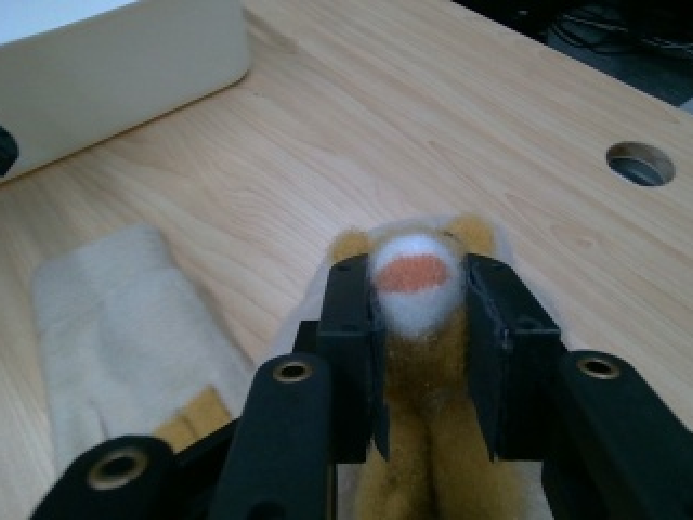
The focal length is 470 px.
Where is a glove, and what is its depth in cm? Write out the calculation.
Pixel: (133, 339)
Edges: (41, 358), (216, 326)
Size in pixels = √((216 - 41)² + (358 - 326)²) = 178 px
Physical size ≈ 9.7 cm
Distance = focal length · physical size / size in pixels = 470 · 9.7 / 178 = 25.6 cm
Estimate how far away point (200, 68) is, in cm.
37.7
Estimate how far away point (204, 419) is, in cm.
22.4
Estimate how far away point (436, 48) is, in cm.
44.8
